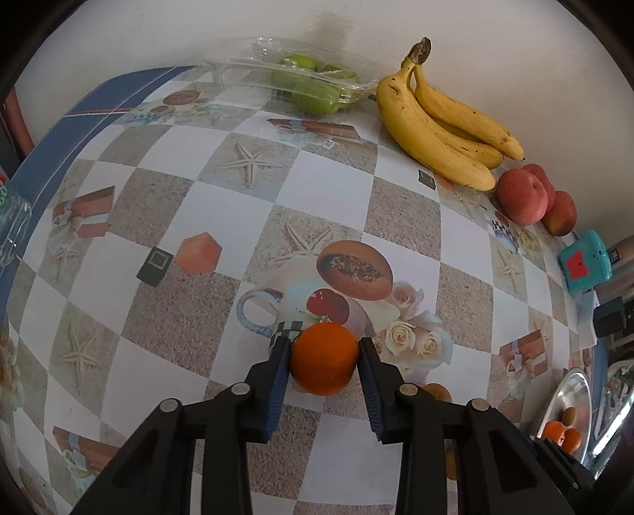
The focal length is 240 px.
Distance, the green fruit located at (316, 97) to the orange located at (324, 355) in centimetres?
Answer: 22.9 cm
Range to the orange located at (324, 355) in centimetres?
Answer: 10.2 cm
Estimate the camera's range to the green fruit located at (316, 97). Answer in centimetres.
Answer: 19.1 cm
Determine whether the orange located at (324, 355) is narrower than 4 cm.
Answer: yes
